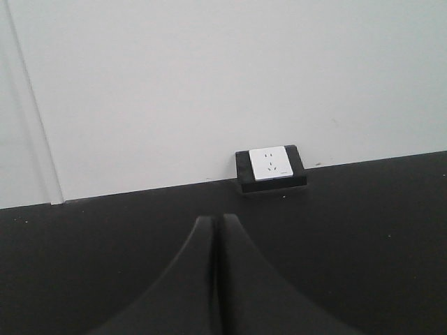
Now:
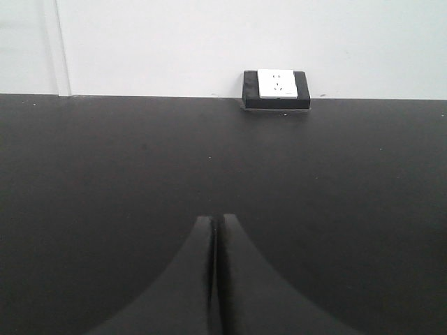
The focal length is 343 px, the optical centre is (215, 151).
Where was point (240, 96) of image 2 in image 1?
[235, 177]
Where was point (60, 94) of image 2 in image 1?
[52, 202]
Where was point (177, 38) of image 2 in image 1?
[164, 131]
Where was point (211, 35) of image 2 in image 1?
[197, 124]
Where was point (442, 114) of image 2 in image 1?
[443, 173]
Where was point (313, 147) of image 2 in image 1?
[319, 242]
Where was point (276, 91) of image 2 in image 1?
[270, 172]
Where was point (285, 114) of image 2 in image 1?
[284, 195]
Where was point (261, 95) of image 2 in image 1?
[256, 179]
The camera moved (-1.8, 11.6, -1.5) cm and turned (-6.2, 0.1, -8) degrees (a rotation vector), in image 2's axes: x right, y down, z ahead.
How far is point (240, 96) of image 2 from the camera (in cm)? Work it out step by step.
Match in image 1: (235, 177)
Lens distortion: small
Corrected for the turn = (235, 177) rotated by (6.2, -0.1, 8) degrees = (233, 142)
Parallax in y = 142 - 96 = 46 px
Pixels from centre = 142 - 151 = -9 px
Depth = (focal length * move down - pixels from centre * move ahead) / parallax = (343 * 11.6 - (-9) * (-1.5)) / 46 = (3978.8 - 13.5) / 46 = 3965.3 / 46 = 86.2 cm
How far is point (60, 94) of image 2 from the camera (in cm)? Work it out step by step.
Match in image 1: (52, 202)
Lens distortion: small
Corrected for the turn = (52, 202) rotated by (6.2, -0.1, 8) degrees = (49, 142)
Parallax in y = 142 - 94 = 48 px
Pixels from centre = 142 - 151 = -9 px
Depth = (focal length * move down - pixels from centre * move ahead) / parallax = (343 * 11.6 - (-9) * (-1.5)) / 48 = (3978.8 - 13.5) / 48 = 3965.3 / 48 = 82.6 cm
